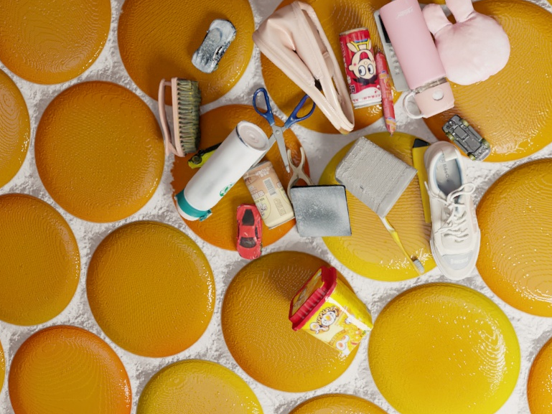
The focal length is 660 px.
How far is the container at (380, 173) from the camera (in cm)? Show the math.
Edge pixels: (344, 155), (400, 195)
Physical size: about 11.9 cm
Apparent size = sqrt((400 - 344)^2 + (195 - 155)^2) = 69 px
Depth = focal length * physical size / apparent size = 660 * 11.9 / 69 = 113.8 cm
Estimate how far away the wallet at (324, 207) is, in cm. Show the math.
Edge pixels: (293, 209), (348, 209)
Physical size: about 9.8 cm
Apparent size = 348 - 293 = 55 px
Depth = focal length * physical size / apparent size = 660 * 9.8 / 55 = 117.6 cm
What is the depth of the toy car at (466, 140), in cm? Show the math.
Edge pixels: (448, 120), (486, 157)
Physical size: about 9.2 cm
Apparent size = sqrt((486 - 448)^2 + (157 - 120)^2) = 53 px
Depth = focal length * physical size / apparent size = 660 * 9.2 / 53 = 114.6 cm
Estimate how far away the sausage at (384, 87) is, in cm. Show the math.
Edge pixels: (380, 51), (392, 134)
Physical size: about 14.8 cm
Apparent size = sqrt((392 - 380)^2 + (134 - 51)^2) = 84 px
Depth = focal length * physical size / apparent size = 660 * 14.8 / 84 = 116.3 cm
